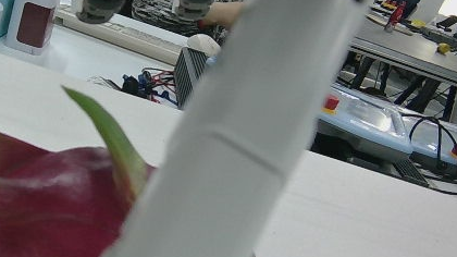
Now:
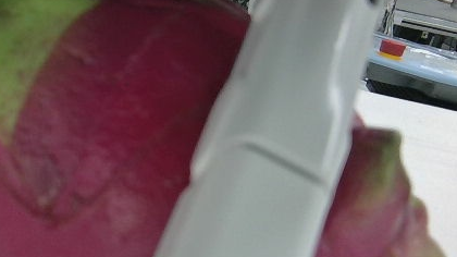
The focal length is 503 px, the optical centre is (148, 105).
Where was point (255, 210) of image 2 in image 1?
out of view
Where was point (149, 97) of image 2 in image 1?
out of view
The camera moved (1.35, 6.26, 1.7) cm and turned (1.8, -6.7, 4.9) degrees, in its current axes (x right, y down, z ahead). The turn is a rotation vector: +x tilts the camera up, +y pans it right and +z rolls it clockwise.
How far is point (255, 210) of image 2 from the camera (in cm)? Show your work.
Same point in image 1: out of view, so can't triangulate
Depth by eye: about 6.4 cm
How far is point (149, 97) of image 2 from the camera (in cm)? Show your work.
Same point in image 1: out of view, so can't triangulate
Depth by eye: about 8.5 cm
